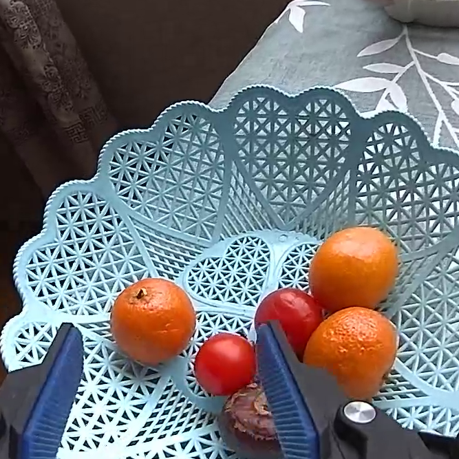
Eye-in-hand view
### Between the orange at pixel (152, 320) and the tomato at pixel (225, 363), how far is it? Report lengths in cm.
That's roughly 3.8 centimeters.

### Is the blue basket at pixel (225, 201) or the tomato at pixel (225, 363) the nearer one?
That would be the tomato.

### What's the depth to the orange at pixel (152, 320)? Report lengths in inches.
The orange at pixel (152, 320) sits about 7.1 inches away.

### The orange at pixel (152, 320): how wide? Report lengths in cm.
Roughly 3.9 centimeters.

